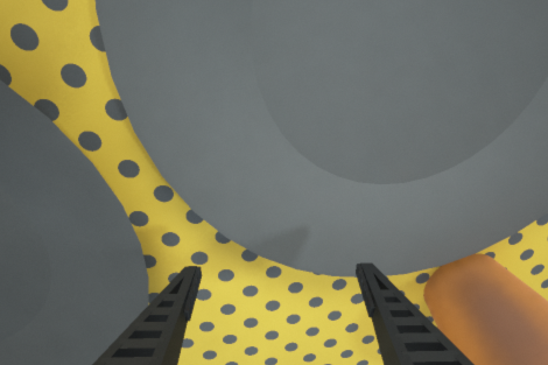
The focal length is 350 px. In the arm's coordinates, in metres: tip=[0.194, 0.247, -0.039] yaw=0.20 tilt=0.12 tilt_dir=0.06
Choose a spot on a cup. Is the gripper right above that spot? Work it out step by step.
Cup: at (508, 334)
Going straight down, the gripper lands at: (269, 218)
Gap right in the picture ~ 0.111 m
Gap up in the picture ~ -0.048 m
Picture right, in the arm's axes = (cos(yaw), sin(yaw)) = (cos(0.20), sin(0.20)) = (0.980, 0.199)
Picture up, in the arm's axes = (-sin(yaw), cos(yaw)) = (-0.199, 0.980)
Move = gap right * picture right + gap up * picture up = 0.111 * (0.980, 0.199) + (-0.048) * (-0.199, 0.980) = (0.118, -0.025) m
Target = tip + move = (0.194, 0.247) + (0.118, -0.025) = (0.312, 0.222) m
Distance to move = sqrt(0.118**2 + (-0.025)**2) = 0.121 m
Lined up (within 0.02 m)? 0.121 >= 0.02, so no
